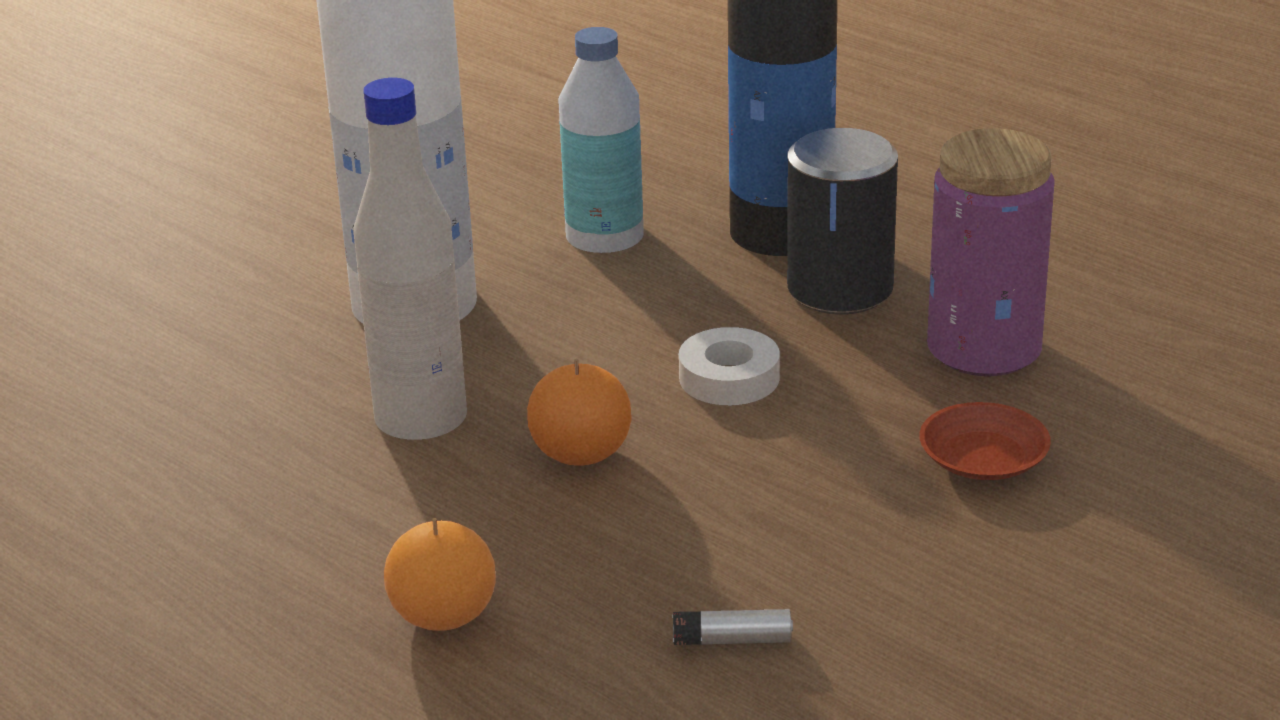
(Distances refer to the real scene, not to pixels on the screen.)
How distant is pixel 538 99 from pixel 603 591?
0.663 metres

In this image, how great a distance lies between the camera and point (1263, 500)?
1340 mm

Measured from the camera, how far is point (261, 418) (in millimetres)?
1449

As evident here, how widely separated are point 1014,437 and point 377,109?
0.442 m

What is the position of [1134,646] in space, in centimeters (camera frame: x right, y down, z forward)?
(27.2, 15.7, 122.8)

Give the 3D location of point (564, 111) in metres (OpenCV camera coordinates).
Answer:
(-0.053, -0.175, 1.577)

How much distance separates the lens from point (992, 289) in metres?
1.424

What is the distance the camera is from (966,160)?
1404 mm

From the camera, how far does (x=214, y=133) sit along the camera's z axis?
180.9 cm

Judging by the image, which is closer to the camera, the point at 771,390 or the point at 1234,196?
the point at 771,390

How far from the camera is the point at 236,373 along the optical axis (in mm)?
1497

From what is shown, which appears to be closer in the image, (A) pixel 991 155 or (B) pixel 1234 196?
(A) pixel 991 155

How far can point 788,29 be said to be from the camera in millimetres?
1517

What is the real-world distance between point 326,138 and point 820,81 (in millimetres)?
451

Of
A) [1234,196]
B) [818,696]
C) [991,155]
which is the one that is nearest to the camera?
[818,696]

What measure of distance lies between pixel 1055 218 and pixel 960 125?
166mm

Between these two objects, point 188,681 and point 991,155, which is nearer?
point 188,681

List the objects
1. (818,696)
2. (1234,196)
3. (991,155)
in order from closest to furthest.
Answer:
(818,696) < (991,155) < (1234,196)

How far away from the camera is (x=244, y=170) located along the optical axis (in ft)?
5.746

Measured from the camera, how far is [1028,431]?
1392 mm

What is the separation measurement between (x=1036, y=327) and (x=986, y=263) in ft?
0.226

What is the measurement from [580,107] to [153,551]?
449 millimetres

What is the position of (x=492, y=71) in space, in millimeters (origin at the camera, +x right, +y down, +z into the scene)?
(-125, -244, 1895)
